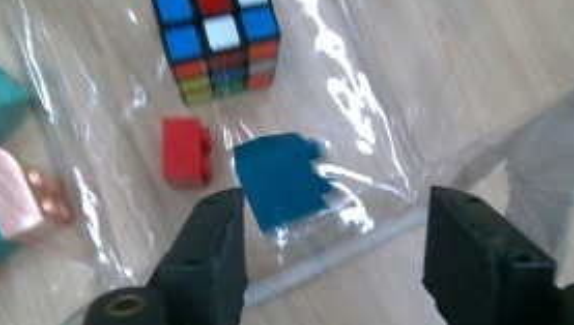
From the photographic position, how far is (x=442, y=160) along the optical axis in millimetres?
277

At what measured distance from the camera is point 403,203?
10.53 inches

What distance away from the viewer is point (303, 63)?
0.28 m

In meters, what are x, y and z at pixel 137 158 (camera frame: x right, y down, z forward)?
(-0.084, -0.002, 0.256)

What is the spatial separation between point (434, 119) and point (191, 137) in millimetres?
151

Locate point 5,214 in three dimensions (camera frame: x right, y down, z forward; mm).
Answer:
(-132, 24, 212)

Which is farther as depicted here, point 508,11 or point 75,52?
point 508,11

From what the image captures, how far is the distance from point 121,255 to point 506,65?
0.27 m

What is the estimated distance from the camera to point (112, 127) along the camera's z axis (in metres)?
0.26

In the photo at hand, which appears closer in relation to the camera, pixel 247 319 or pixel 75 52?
pixel 247 319

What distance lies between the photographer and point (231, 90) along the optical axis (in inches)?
10.35

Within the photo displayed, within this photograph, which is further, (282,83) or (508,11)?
(508,11)

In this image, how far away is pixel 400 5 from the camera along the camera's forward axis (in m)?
0.30

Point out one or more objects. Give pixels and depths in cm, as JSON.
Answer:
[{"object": "blue brick", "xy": [280, 181], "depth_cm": 26.0}, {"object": "small red brick", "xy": [185, 152], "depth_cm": 22.9}]

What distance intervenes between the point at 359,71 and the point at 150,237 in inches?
6.28

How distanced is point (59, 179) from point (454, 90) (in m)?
0.24

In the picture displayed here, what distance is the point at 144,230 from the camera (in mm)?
247

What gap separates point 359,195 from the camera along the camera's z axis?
266 millimetres
